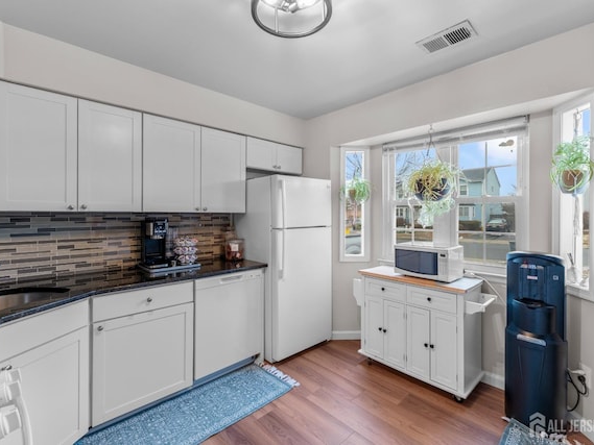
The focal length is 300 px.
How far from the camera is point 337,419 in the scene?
2065 mm

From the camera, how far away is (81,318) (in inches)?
72.9

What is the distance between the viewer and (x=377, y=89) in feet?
8.99

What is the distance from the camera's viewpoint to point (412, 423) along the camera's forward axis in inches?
78.7

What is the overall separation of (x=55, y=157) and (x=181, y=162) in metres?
0.85

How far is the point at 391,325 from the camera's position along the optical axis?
2578 mm

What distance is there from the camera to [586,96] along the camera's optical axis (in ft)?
6.09

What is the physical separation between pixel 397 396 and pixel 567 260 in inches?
63.2

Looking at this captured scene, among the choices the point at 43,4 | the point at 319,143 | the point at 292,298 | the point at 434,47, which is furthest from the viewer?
the point at 319,143

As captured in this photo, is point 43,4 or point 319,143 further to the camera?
point 319,143

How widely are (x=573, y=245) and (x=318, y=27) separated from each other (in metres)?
2.27

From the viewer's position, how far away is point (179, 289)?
7.43ft

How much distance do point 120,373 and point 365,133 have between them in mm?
2883

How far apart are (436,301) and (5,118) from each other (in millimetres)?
3188

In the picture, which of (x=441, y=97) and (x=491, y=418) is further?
(x=441, y=97)

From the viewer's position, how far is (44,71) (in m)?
2.01

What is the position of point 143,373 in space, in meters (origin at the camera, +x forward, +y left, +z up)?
(2.11, 1.07, -1.07)

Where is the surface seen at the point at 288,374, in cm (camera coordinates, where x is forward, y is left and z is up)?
(265, 7, -136)

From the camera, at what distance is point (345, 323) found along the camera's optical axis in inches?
132

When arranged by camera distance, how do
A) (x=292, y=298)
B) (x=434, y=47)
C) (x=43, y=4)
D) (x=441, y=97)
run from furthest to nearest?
(x=292, y=298) > (x=441, y=97) > (x=434, y=47) > (x=43, y=4)

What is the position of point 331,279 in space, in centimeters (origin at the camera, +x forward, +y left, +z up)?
(332, -39, -65)

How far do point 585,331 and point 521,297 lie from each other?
42 cm

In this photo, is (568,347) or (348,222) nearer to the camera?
(568,347)
